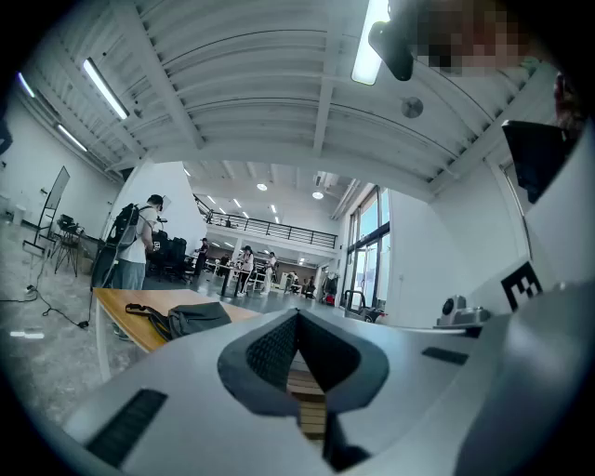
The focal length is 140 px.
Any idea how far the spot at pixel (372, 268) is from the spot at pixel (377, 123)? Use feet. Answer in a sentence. The Euclidean distance from the spot at pixel (372, 268) to the spot at pixel (377, 123) measures 12.4ft.
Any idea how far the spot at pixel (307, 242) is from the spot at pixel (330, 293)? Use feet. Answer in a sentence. The Euclidean distance from the spot at pixel (307, 242) to the spot at pixel (330, 293) measures 8.3ft.
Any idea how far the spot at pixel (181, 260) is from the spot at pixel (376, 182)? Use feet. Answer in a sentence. The Euclidean distance from the spot at pixel (181, 260) to the spot at pixel (376, 182) measures 16.0ft.
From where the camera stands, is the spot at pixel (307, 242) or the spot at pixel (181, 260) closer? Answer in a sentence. Measured from the camera, the closer of the spot at pixel (307, 242) and the spot at pixel (181, 260) is the spot at pixel (181, 260).
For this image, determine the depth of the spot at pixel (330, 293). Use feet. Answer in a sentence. The spot at pixel (330, 293) lies at roughly 18.6ft from the camera.
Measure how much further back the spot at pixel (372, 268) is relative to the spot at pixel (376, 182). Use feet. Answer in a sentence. In this image, the spot at pixel (372, 268) is behind the spot at pixel (376, 182) by roughly 7.0ft.
